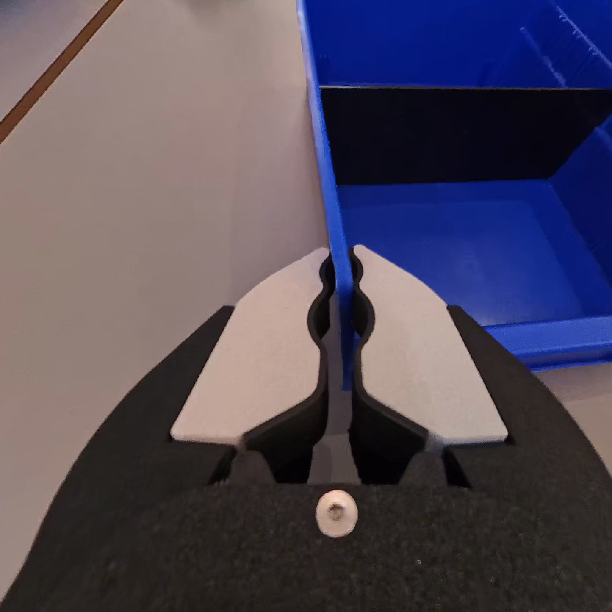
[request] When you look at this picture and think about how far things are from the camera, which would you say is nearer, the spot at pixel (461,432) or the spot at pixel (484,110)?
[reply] the spot at pixel (461,432)
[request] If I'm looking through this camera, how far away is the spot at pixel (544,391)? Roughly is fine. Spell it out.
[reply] seven centimetres
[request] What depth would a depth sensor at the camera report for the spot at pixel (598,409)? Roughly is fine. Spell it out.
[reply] eighteen centimetres
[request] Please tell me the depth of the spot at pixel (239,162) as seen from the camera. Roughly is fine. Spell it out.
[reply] twenty-six centimetres
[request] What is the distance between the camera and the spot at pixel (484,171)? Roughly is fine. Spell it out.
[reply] twenty-three centimetres
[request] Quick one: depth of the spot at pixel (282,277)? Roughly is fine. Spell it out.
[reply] eleven centimetres
